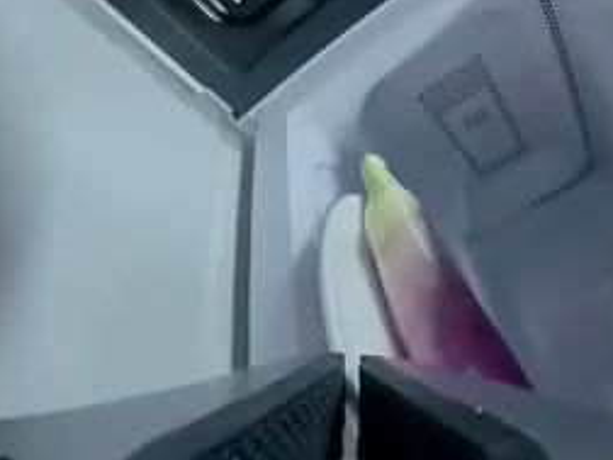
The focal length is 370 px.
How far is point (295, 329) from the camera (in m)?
0.14
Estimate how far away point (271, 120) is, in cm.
23.6
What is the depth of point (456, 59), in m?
0.23
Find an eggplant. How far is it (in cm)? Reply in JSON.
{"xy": [426, 285], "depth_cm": 14.5}
